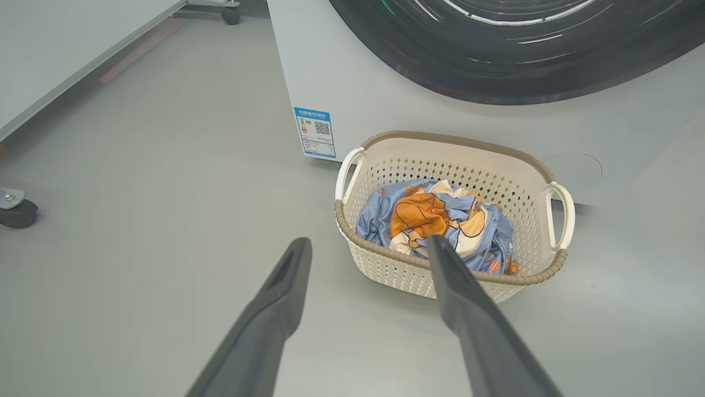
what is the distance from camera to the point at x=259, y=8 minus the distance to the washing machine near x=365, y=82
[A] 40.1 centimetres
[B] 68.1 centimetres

[A] 40.1 centimetres

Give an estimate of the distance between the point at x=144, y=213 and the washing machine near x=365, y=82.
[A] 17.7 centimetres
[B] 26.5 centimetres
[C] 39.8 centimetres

[C] 39.8 centimetres

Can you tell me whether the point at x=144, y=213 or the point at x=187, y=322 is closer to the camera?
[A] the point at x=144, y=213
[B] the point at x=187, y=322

[B] the point at x=187, y=322

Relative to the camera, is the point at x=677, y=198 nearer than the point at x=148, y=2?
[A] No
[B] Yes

[B] Yes

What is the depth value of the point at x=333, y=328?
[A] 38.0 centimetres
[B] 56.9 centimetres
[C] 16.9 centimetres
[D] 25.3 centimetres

[A] 38.0 centimetres

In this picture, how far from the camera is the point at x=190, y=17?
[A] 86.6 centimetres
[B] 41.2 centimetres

[A] 86.6 centimetres

